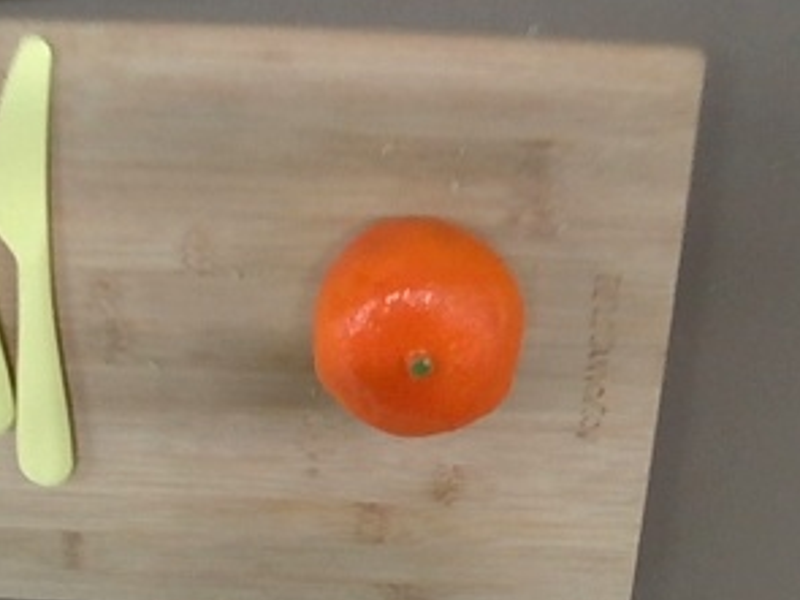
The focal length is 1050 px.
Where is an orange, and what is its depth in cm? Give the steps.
Position in the image: (418, 308)
Edge pixels: (417, 218), (417, 435)
Apparent size = 435 − 218 = 217 px
Real size ≈ 7.3 cm
Depth = focal length × real size ÷ apparent size = 1050 × 7.3 ÷ 217 = 35.3 cm
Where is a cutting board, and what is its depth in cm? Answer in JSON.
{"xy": [221, 156], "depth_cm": 37.7}
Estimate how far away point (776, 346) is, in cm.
41.3
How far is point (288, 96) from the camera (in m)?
0.37
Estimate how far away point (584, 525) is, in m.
0.42
